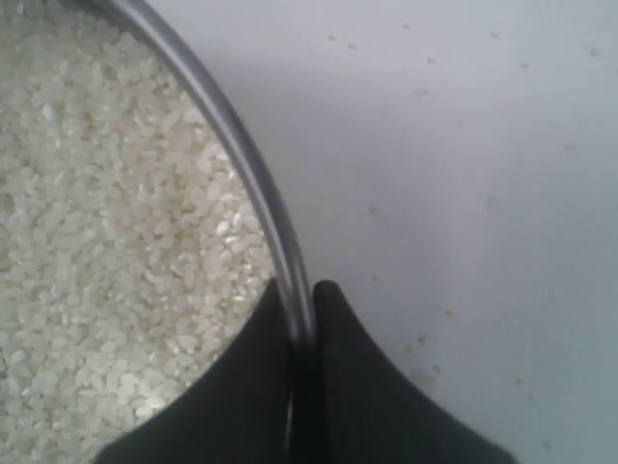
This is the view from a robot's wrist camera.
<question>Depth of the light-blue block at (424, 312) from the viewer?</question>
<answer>This photo doesn't show any light-blue block.</answer>
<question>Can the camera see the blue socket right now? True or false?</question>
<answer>False</answer>
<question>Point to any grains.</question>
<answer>(116, 242)</answer>
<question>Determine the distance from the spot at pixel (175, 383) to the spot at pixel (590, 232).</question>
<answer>13.1 centimetres or so.</answer>
